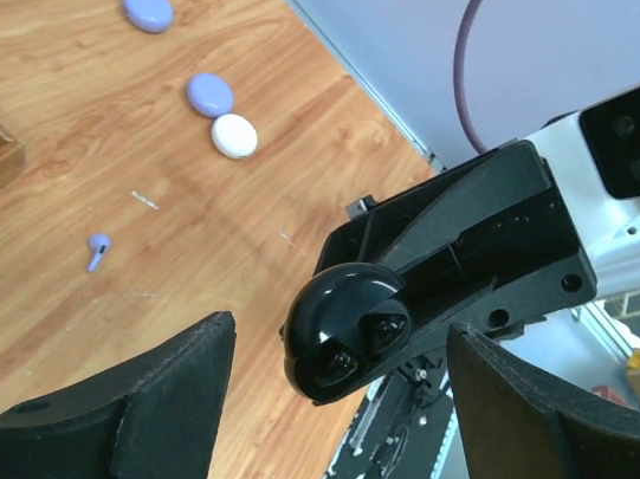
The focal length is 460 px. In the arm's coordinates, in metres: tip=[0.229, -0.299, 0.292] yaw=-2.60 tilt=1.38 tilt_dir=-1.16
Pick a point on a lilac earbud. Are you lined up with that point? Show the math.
Lilac earbud: at (98, 241)
Spot straight below the gripper: (336, 324)
Offset right in the image ≈ -0.064 m
Offset up in the image ≈ 0.133 m
Image right, in the arm's axes = (cos(yaw), sin(yaw)) = (cos(-2.60), sin(-2.60)) = (-0.857, -0.516)
Image up, in the arm's axes = (-sin(yaw), cos(yaw)) = (0.516, -0.857)
Move = offset right * image right + offset up * image up = -0.064 * (-0.857, -0.516) + 0.133 * (0.516, -0.857) = (0.123, -0.081) m
Goal = tip + move = (0.229, -0.299) + (0.123, -0.081) = (0.352, -0.380) m
Length of the move = sqrt(0.123^2 + (-0.081)^2) = 0.147 m
Lined up (within 0.02 m)? 0.147 >= 0.02, so no
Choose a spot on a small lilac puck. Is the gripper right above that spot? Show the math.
Small lilac puck: at (208, 94)
Spot straight below the gripper: (336, 324)
Offset right in the image ≈ -0.006 m
Offset up in the image ≈ 0.324 m
Image right, in the arm's axes = (cos(yaw), sin(yaw)) = (cos(-2.60), sin(-2.60)) = (-0.857, -0.516)
Image up, in the arm's axes = (-sin(yaw), cos(yaw)) = (0.516, -0.857)
Move = offset right * image right + offset up * image up = -0.006 * (-0.857, -0.516) + 0.324 * (0.516, -0.857) = (0.172, -0.275) m
Goal = tip + move = (0.229, -0.299) + (0.172, -0.275) = (0.401, -0.574) m
Length of the move = sqrt(0.172^2 + (-0.275)^2) = 0.324 m
Lined up (within 0.02 m)? 0.324 >= 0.02, so no
